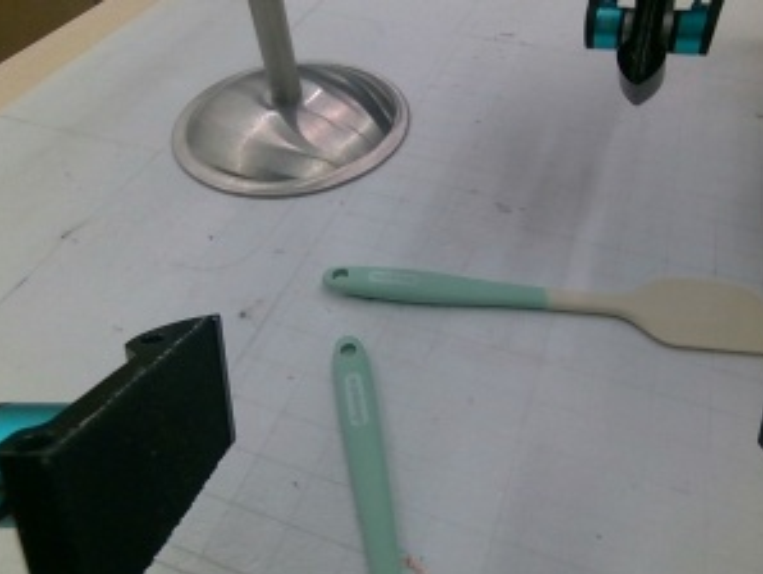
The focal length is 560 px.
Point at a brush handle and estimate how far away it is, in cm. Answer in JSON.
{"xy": [375, 283], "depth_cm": 26.1}
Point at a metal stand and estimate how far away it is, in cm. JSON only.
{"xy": [290, 126], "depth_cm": 34.1}
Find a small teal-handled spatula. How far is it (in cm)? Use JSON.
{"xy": [354, 390], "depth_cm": 22.8}
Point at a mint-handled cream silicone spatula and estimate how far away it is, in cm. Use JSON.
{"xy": [702, 313], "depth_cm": 25.9}
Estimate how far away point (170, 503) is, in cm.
7.7
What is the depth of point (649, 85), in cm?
20.5
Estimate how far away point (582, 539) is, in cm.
19.7
